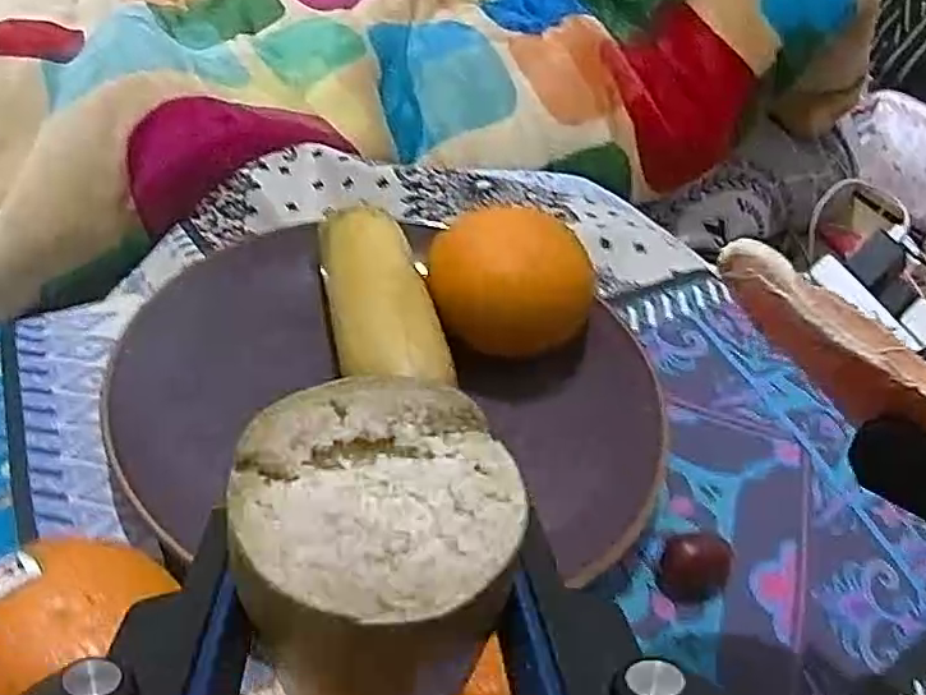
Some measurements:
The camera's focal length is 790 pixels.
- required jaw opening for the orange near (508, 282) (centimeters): 6.1
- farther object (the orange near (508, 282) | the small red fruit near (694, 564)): orange
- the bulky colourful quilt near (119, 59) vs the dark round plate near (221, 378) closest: dark round plate
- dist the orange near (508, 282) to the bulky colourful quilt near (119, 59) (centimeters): 33.9
